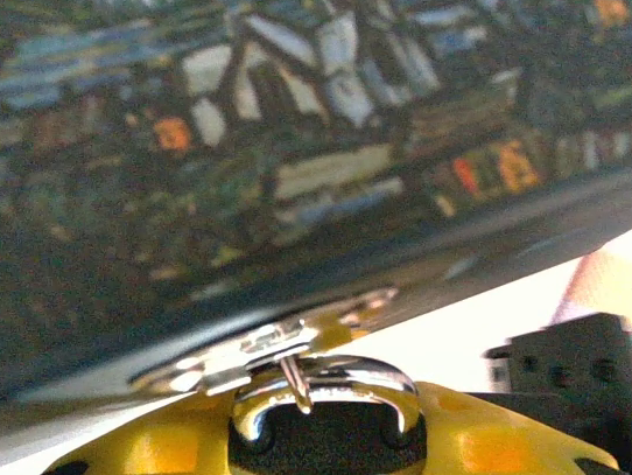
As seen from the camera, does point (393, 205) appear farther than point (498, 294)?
No

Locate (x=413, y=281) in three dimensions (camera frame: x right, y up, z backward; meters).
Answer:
(0.013, -0.006, -0.061)

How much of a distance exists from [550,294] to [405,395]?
616mm

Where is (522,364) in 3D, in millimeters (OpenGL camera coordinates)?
(71, -44, -156)

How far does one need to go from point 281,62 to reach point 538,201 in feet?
0.11

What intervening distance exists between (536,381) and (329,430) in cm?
10.7

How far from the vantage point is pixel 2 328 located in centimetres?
4.8

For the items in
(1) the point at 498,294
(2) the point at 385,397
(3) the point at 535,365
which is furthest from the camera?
(1) the point at 498,294

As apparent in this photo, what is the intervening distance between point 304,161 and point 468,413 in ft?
0.17

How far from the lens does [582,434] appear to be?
121 mm

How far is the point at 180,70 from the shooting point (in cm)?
5.5

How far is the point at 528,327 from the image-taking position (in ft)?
1.98

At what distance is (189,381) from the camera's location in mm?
68

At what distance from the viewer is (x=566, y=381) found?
137 mm

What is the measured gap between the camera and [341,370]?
69 mm

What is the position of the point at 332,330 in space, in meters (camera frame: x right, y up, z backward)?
(0.003, -0.014, -0.068)

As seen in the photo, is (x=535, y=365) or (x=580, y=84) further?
(x=535, y=365)

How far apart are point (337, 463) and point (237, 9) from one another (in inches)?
2.56

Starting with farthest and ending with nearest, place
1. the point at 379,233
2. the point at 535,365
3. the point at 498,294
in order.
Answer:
the point at 498,294 > the point at 535,365 > the point at 379,233

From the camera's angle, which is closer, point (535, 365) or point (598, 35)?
point (598, 35)

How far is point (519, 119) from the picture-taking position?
5.0 centimetres

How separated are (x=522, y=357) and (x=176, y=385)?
12.9cm

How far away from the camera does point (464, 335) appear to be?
19.73 inches
